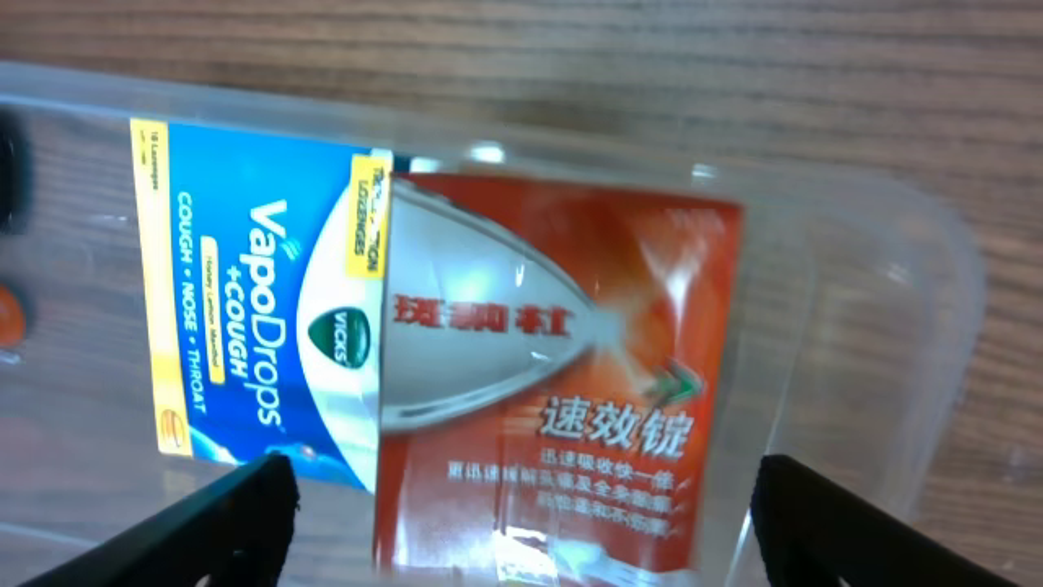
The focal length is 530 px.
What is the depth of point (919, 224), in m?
0.163
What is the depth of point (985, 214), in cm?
16.0
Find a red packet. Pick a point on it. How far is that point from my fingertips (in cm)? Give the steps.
Where the fingertips would meet: at (515, 485), depth ≈ 9.5 cm
Red packet: at (559, 300), depth ≈ 10.5 cm
Ahead = object depth - fingertip depth = 10.5 - 9.5 = 1.0 cm
Right of the fingertips ≈ 0.9 cm
Down from the fingertips ≈ -3.3 cm
Total distance = √(ahead² + right² + down²) = √(1.0² + 0.9² + (-3.3)²) = 3.6 cm
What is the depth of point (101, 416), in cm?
22.4
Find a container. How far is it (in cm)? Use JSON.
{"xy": [859, 304], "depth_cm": 17.2}
